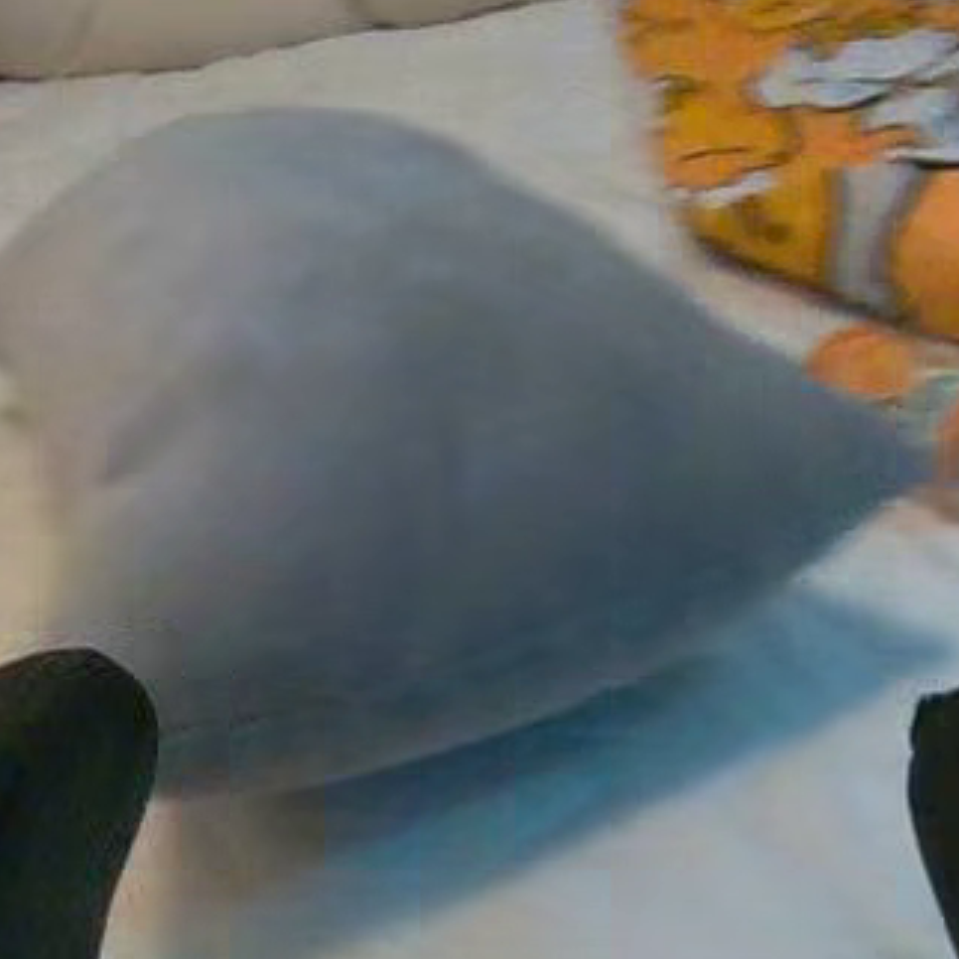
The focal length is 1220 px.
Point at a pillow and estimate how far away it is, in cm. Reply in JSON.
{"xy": [409, 469], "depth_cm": 30.3}
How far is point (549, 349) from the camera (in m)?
0.321
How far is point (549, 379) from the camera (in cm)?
31.8
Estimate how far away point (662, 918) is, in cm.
35.4
